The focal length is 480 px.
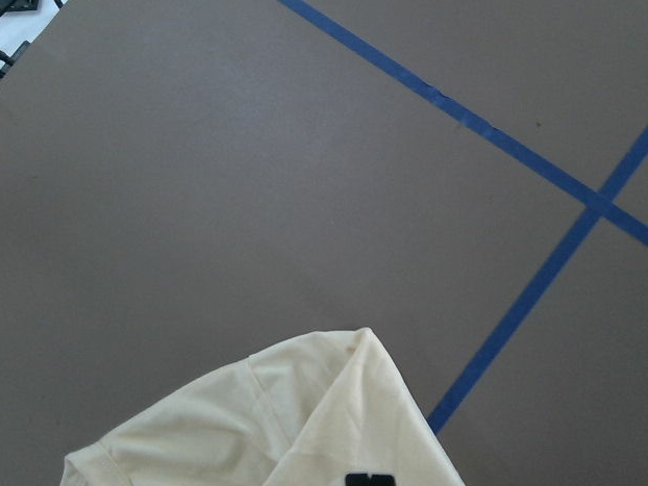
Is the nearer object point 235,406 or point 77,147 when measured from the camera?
point 235,406

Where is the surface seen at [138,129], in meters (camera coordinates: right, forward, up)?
(-0.135, 0.350, 0.082)

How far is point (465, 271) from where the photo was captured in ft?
0.966

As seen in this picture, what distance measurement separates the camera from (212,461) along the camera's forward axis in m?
0.291

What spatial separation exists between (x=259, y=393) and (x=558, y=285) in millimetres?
189

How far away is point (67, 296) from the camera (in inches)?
13.29

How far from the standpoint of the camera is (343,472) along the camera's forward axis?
277 mm

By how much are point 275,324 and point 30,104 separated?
0.257 meters

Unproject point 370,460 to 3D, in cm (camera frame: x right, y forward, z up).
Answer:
(2.6, 27.5, -12.4)

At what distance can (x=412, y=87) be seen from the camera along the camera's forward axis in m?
0.319

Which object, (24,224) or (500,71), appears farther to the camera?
(24,224)

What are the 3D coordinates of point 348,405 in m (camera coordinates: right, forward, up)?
(0.014, 0.281, -0.095)

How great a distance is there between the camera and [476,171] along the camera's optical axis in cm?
30.3

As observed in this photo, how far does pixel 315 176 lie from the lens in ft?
1.054

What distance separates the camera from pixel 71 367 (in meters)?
0.327

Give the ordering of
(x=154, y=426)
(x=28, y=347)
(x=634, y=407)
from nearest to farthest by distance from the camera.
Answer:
(x=634, y=407), (x=154, y=426), (x=28, y=347)

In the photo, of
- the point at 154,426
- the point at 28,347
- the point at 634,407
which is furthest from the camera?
the point at 28,347

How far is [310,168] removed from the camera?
0.323m

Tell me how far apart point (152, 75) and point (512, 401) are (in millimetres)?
328

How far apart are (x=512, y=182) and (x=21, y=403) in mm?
356

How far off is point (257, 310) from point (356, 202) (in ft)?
0.313

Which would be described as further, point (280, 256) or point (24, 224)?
point (24, 224)

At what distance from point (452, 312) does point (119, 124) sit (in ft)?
0.883
